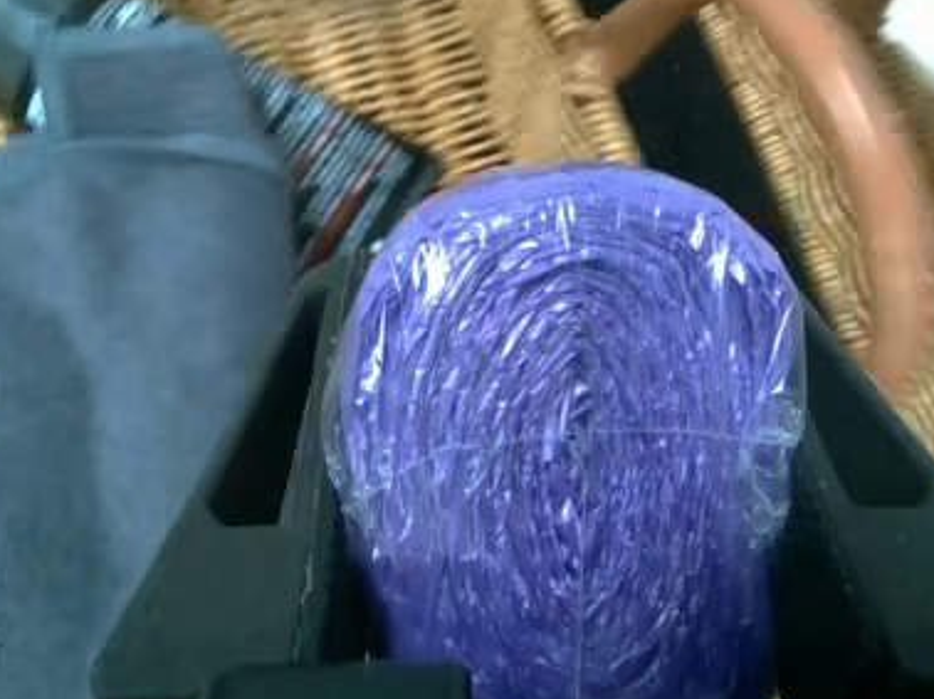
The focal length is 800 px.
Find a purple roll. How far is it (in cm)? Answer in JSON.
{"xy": [564, 438], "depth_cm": 7.5}
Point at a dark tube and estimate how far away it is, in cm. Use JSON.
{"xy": [25, 18], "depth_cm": 19.7}
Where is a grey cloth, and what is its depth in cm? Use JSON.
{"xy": [87, 351], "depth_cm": 17.9}
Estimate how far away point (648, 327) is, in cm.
7.7
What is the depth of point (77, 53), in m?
0.193
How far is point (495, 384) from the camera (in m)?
0.076
